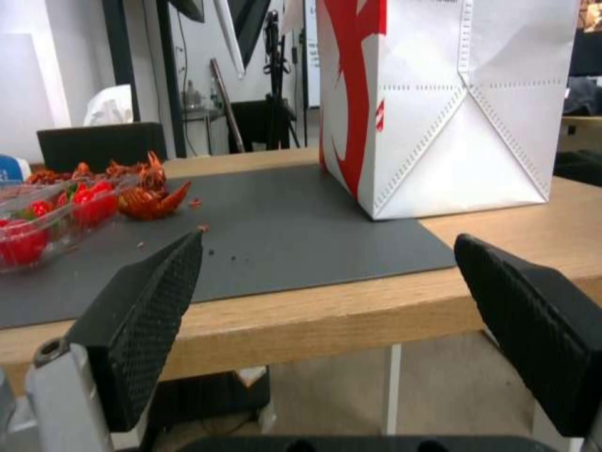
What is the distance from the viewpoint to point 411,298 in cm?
19.1

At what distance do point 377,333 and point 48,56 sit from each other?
867mm

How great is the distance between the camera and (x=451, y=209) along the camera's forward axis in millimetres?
308

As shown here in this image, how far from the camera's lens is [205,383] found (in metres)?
1.192

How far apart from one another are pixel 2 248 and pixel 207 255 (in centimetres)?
16.9

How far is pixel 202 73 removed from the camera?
2628 mm

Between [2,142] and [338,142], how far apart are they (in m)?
0.821

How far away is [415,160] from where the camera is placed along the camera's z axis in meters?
0.294

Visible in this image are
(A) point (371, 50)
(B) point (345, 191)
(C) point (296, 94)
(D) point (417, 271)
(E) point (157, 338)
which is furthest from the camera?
(C) point (296, 94)

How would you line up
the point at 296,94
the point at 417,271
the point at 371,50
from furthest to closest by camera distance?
the point at 296,94 > the point at 371,50 > the point at 417,271

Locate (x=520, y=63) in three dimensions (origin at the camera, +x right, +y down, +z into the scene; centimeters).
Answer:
(20.4, -11.4, 28.3)

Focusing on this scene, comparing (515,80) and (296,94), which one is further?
(296,94)

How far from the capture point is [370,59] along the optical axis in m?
0.279

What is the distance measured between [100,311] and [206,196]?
385mm

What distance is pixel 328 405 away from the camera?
1160mm

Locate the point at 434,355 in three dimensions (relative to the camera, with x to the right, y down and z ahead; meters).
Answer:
(0.580, 0.429, 1.337)

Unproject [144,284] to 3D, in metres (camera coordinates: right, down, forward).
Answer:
(-0.044, 0.012, 0.085)

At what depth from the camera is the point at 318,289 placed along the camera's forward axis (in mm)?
209

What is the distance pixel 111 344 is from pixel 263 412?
1172 mm

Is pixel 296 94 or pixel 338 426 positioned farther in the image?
pixel 296 94

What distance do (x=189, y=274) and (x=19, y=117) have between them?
0.873 m

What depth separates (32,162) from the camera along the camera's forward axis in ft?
2.383
